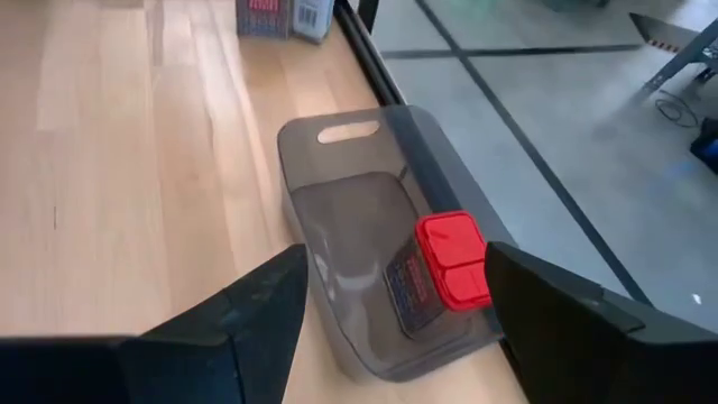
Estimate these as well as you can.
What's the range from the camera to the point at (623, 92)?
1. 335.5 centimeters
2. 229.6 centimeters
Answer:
2
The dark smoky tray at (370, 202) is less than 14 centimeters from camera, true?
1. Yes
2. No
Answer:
2
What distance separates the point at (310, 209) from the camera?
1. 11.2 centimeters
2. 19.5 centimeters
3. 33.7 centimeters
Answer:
3
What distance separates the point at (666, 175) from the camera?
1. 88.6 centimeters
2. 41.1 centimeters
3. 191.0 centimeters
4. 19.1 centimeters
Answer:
3
